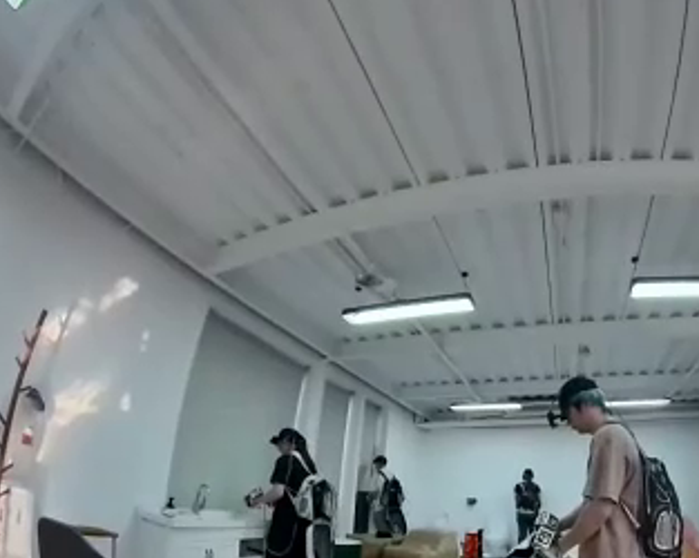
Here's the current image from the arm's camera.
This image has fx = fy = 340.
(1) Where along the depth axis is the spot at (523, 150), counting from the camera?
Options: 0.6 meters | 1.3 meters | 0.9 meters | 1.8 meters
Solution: 1.8 meters
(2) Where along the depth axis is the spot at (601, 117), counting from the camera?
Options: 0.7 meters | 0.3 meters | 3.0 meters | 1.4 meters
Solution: 1.4 meters
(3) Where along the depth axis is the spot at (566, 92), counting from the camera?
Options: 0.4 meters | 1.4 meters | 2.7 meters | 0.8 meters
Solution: 1.4 meters
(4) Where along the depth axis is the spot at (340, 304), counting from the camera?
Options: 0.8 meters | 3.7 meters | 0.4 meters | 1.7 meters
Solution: 3.7 meters
